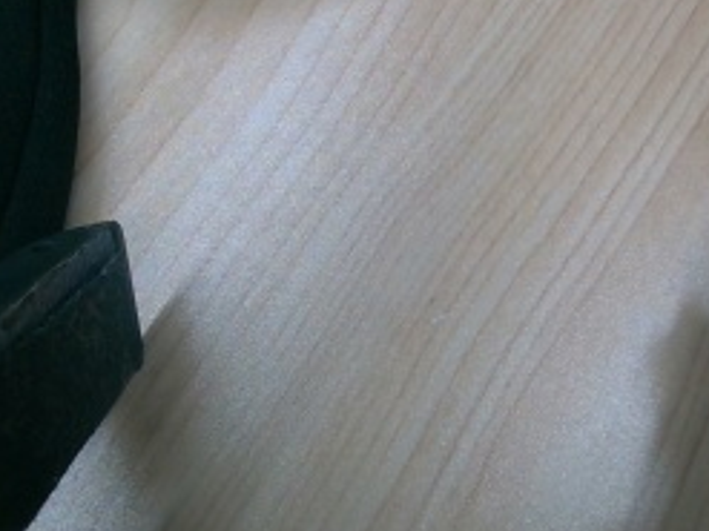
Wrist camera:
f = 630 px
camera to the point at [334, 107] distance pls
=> Its depth is about 11.3 centimeters.
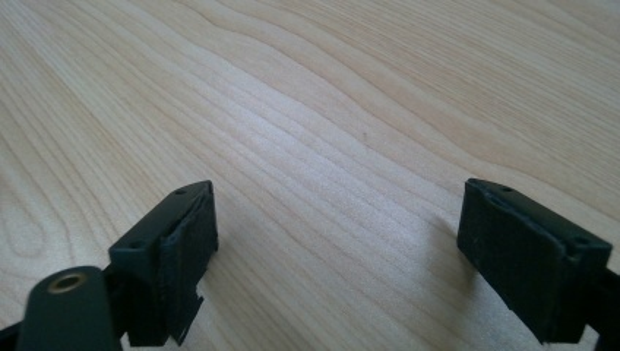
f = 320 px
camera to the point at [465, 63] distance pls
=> Its depth is about 14.3 centimeters.
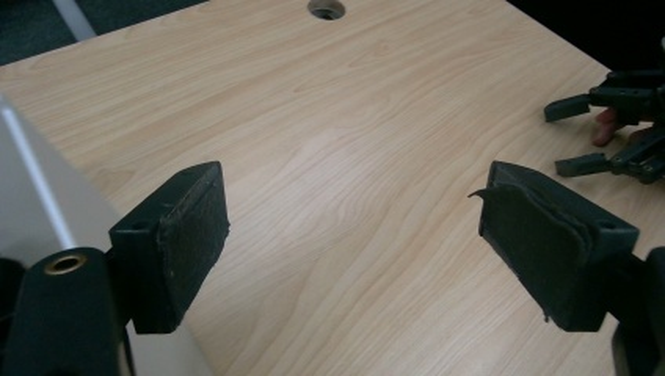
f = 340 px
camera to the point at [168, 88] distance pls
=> Its depth is about 34.3 centimeters.
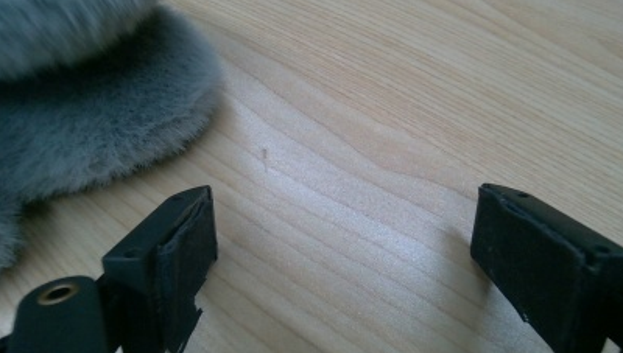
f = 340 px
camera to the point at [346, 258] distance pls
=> Its depth is about 10.2 centimeters.
